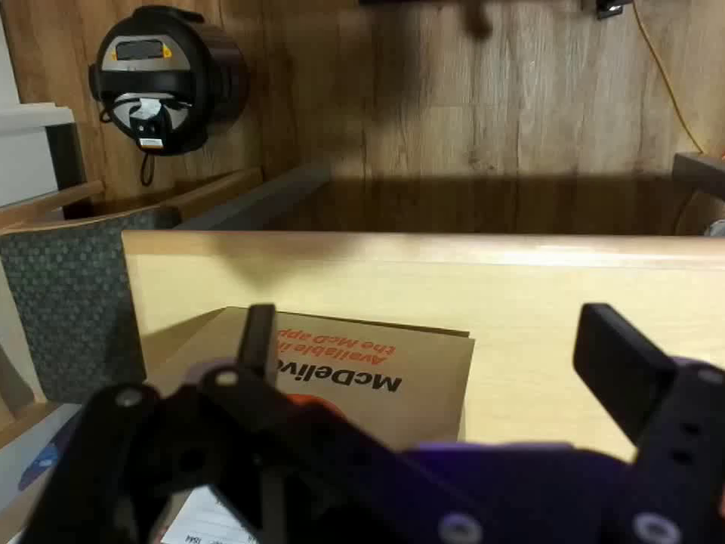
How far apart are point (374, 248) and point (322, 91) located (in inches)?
33.25

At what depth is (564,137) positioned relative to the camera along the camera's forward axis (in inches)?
49.97

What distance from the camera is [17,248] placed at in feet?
3.591

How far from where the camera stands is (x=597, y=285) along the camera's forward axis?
570 millimetres

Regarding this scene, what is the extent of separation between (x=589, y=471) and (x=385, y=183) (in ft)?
4.281

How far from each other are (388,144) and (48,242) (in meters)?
0.783

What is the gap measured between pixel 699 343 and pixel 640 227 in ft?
2.636

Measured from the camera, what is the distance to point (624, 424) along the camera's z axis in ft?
0.462

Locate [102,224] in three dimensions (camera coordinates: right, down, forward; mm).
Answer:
(-514, -93, 1062)

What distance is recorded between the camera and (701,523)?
7.4 centimetres

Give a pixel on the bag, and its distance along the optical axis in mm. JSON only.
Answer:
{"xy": [414, 400], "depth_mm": 497}

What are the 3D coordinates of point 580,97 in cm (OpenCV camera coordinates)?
(47.0, -37.8, 123.9)

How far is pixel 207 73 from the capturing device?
1193 millimetres

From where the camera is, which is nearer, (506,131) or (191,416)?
(191,416)

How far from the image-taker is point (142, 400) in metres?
0.104

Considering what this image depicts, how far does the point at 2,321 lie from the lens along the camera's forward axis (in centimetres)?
117.0

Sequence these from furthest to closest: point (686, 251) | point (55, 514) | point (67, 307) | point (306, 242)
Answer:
point (67, 307)
point (306, 242)
point (686, 251)
point (55, 514)

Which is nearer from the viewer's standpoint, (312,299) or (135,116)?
(312,299)
